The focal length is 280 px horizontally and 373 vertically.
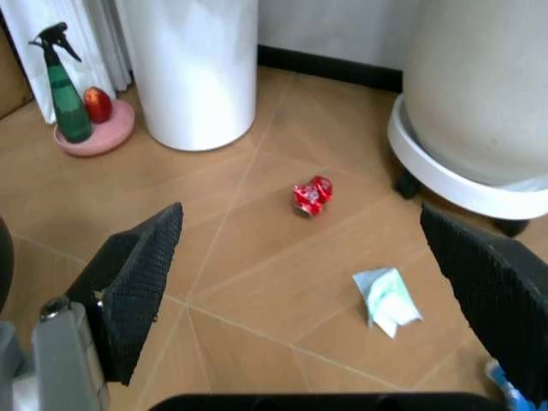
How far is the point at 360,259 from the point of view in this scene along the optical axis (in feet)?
1.92

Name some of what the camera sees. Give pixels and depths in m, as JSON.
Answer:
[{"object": "wrapper", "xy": [387, 298], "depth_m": 0.502}]

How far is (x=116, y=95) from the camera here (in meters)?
0.92

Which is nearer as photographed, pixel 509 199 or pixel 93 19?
pixel 509 199

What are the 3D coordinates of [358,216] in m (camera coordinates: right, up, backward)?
(0.209, -0.015, -0.657)

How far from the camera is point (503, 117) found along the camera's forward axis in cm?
48.6

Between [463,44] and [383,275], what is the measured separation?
0.34 m

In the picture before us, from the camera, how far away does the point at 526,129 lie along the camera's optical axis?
0.48 metres

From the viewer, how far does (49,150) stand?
774mm

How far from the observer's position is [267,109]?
930 millimetres

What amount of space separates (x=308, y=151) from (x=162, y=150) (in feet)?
1.37

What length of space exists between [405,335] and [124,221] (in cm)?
61.0

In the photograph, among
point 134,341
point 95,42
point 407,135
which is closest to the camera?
point 134,341

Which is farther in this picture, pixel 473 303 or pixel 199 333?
pixel 199 333

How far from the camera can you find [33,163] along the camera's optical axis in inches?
29.11

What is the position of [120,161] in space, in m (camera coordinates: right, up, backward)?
(-0.409, 0.095, -0.753)

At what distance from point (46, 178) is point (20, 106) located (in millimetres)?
355

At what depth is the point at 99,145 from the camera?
0.75 m
